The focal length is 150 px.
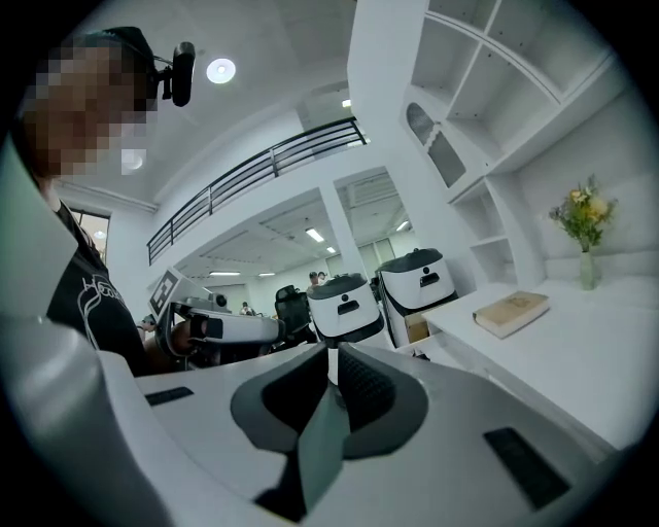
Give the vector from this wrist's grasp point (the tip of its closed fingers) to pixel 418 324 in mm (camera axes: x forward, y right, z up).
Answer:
(709, 516, -296)

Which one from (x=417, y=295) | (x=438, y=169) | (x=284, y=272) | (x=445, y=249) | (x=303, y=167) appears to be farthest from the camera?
(x=284, y=272)

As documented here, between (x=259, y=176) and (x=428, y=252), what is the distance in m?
2.880

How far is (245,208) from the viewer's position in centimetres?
220.1

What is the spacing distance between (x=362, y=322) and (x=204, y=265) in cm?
444.9

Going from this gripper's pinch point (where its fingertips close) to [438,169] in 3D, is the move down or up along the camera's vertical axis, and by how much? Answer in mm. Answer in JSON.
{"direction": "up", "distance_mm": 588}

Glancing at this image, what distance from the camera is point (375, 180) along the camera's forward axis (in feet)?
8.626

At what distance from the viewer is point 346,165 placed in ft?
6.585

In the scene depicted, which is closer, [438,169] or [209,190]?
[438,169]

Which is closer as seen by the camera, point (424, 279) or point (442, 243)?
point (424, 279)

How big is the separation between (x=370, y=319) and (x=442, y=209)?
112.0cm

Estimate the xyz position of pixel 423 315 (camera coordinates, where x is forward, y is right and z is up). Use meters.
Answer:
(0.703, 0.464, -0.253)

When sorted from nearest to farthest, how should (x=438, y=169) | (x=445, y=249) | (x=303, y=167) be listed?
(x=438, y=169), (x=445, y=249), (x=303, y=167)

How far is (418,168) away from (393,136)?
1.757 ft

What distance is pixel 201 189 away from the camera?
8.838ft

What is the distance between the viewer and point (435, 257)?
110.3cm

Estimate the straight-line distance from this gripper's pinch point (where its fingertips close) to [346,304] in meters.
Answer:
1.072

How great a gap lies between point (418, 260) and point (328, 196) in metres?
1.499

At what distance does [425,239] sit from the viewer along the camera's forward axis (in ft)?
5.315

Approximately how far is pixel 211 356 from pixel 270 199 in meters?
2.414

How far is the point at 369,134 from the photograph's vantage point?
1929 millimetres

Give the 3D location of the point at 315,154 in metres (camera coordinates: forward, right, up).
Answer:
(2.319, -0.283, 1.898)

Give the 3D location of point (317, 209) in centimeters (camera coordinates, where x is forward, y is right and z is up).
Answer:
(309.1, -30.0, 116.4)

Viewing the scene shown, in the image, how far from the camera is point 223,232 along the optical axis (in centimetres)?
227.7

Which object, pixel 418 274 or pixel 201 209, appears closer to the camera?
pixel 418 274

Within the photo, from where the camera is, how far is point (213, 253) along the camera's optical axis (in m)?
3.228

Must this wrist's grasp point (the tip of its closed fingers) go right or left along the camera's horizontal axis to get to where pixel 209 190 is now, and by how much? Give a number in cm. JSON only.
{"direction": "left", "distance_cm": 256.2}
